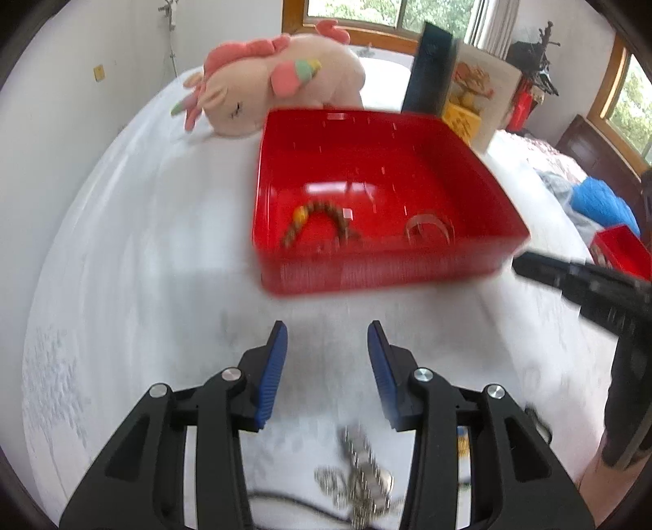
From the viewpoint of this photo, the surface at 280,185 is 28.2 cm away.
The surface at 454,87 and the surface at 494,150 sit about 20.2 cm from each other.
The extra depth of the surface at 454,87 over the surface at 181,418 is 23.4 cm.
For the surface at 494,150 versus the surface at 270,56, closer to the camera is the surface at 270,56.
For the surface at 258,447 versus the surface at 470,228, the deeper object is the surface at 470,228.
